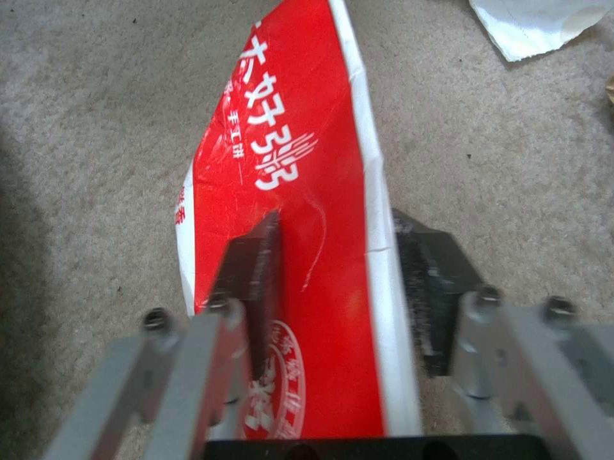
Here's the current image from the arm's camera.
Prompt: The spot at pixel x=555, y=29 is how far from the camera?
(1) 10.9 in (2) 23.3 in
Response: 1

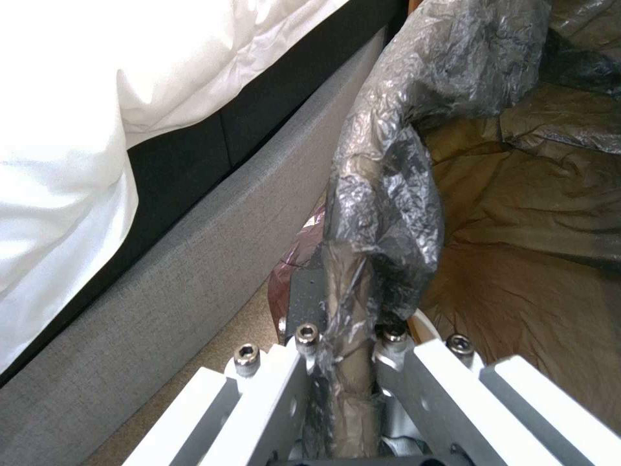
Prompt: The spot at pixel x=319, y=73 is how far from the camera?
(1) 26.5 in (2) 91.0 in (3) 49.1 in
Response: 1

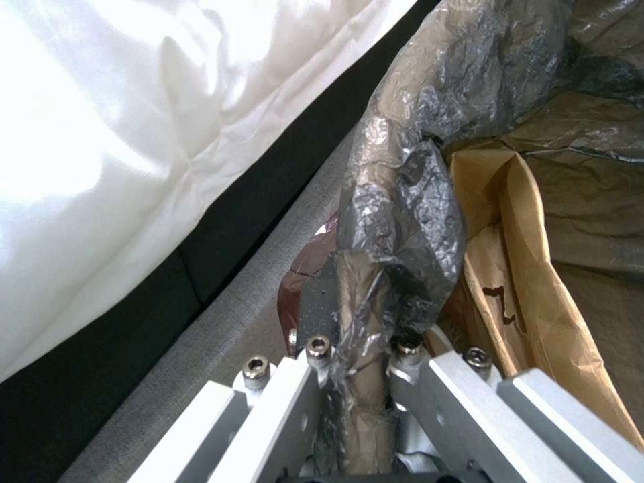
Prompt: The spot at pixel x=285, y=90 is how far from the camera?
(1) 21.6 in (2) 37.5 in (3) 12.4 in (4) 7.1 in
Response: 3

